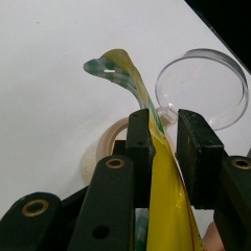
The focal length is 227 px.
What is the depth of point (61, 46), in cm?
31.0
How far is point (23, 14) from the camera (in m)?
0.301
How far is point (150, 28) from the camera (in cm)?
39.0
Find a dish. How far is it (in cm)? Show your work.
Pixel: (202, 87)
Edge pixels: (157, 79), (248, 95)
Apparent size = √((248 - 157)² + (95 - 79)²) = 92 px
Physical size ≈ 7.5 cm
Distance = focal length × physical size / apparent size = 227 × 7.5 / 92 = 18.5 cm
